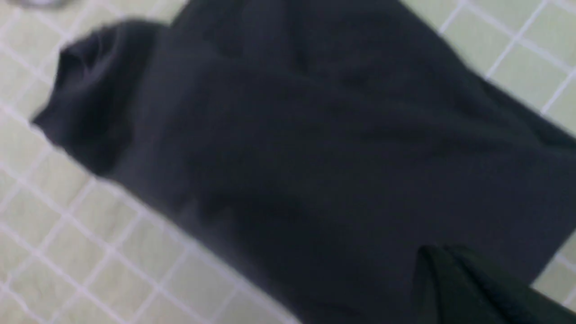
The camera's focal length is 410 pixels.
Estimate the camera's range to the spot at (282, 112).
[a] 26.4 in
[b] 12.3 in
[b] 12.3 in
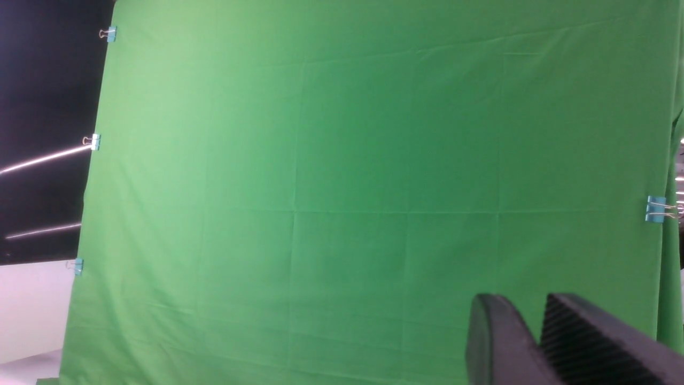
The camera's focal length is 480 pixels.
Estimate the camera's range to the spot at (645, 154).
[a] 21.9 in
[b] 38.1 in
[a] 21.9 in
